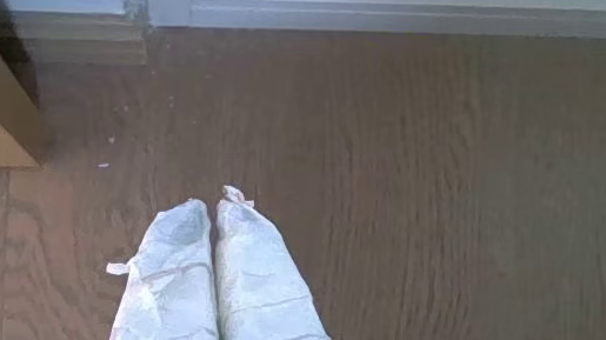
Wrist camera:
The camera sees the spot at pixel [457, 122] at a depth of 68 cm.
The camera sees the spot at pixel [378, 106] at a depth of 67 cm.
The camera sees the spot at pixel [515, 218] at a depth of 68 cm.
